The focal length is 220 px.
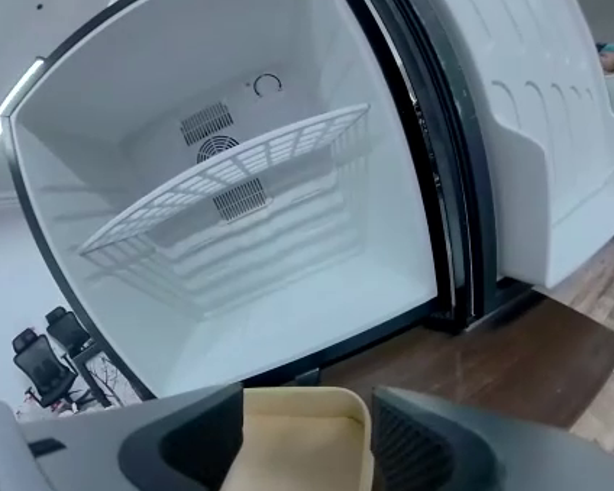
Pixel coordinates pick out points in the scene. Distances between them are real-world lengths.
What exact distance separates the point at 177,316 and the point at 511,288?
0.475 m

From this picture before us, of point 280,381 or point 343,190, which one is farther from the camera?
point 343,190

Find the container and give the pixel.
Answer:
[284,490]

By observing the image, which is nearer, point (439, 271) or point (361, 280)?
point (439, 271)

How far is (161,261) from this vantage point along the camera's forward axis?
0.357 metres

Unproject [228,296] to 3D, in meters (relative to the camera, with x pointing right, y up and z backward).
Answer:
(-0.158, -0.098, -0.412)

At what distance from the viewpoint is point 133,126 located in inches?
12.48

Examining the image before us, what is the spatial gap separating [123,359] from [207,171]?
0.790 feet

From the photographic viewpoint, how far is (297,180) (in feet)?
1.278

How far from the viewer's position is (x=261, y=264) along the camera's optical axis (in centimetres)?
41.2

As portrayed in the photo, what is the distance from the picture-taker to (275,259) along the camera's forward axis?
41.4 cm

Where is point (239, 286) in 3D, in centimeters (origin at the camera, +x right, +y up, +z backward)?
(-13.3, -7.7, -41.3)

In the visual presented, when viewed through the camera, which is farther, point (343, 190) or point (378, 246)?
point (343, 190)

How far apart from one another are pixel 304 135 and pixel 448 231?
183 mm

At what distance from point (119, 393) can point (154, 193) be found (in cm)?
32.6

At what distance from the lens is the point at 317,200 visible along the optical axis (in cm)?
40.1

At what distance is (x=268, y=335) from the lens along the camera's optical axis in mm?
277

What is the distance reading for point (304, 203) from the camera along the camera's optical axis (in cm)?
40.1
